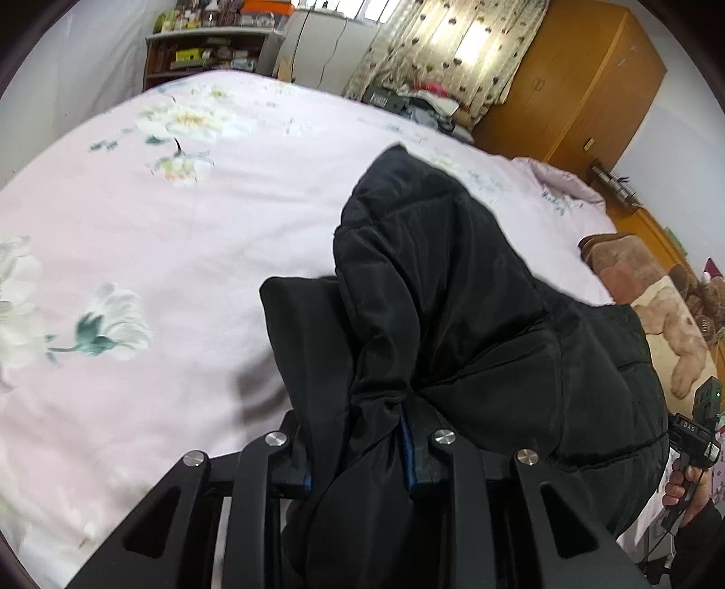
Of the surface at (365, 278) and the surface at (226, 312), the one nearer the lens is the surface at (365, 278).
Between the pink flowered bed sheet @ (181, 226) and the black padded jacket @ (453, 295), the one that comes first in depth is the black padded jacket.
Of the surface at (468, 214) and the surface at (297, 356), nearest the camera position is the surface at (297, 356).
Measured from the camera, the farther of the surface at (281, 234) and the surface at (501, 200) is the surface at (501, 200).
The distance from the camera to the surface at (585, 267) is 63.6 cm.
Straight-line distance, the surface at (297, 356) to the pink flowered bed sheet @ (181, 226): 18.8 cm.
